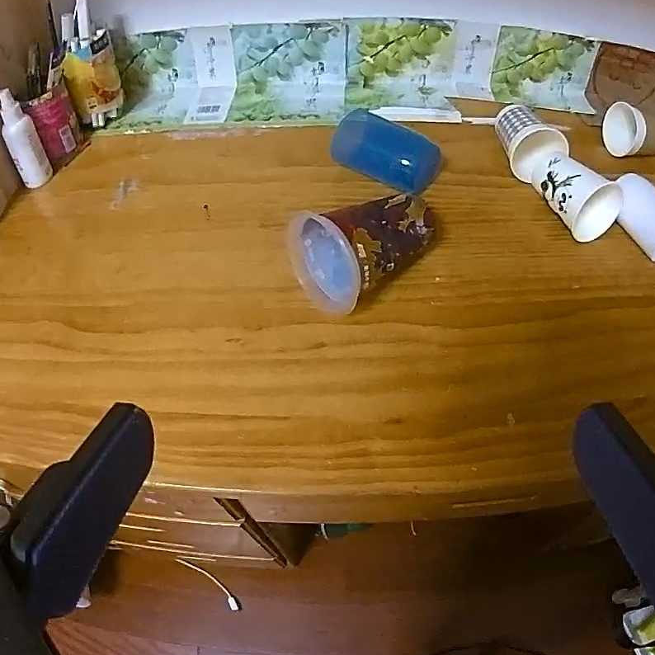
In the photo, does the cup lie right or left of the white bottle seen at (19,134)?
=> right
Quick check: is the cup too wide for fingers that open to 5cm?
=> Yes
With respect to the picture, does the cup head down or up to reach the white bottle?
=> up
